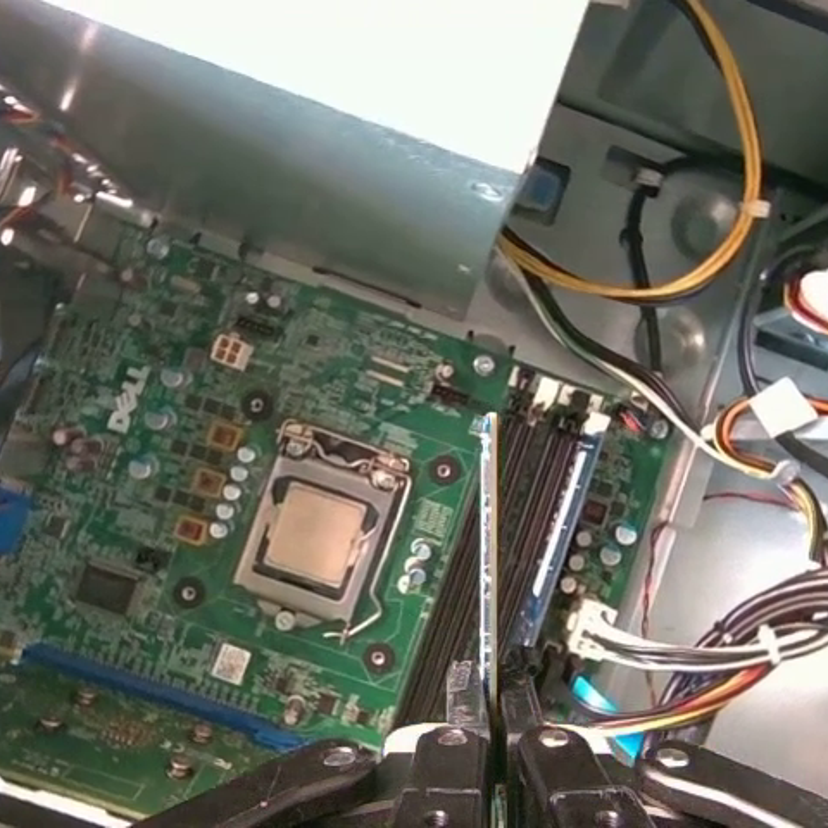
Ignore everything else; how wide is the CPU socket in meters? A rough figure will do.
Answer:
0.05 meters
